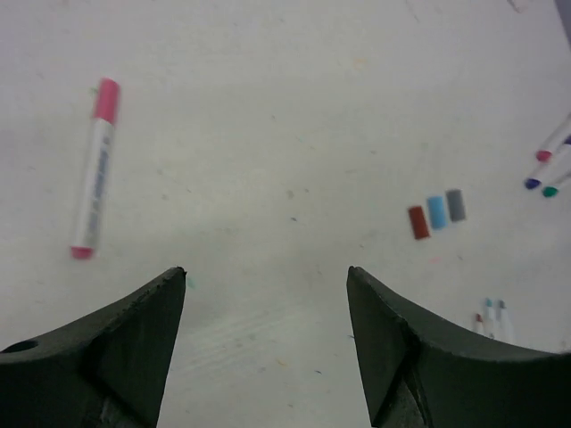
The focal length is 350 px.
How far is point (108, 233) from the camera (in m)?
0.23
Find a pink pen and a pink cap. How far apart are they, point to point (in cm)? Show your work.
Pink pen: pixel (86, 232), depth ≈ 22.5 cm
Pink cap: pixel (108, 98), depth ≈ 23.6 cm
Gap across the image ≈ 9.1 cm
Depth gap = 23.6 - 22.5 = 1.1 cm
Total distance = √(gap across the image² + depth gap²) = √(9.1² + 1.1²) = 9.2 cm
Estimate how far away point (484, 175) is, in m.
0.37
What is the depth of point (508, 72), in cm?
40.9
